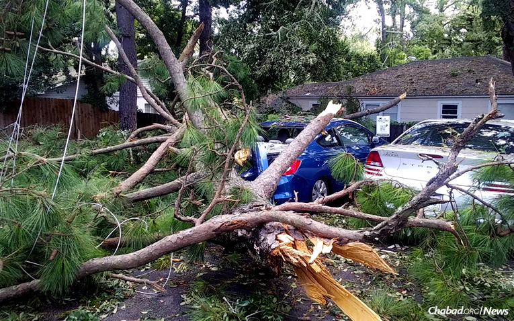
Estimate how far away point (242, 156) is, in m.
3.686
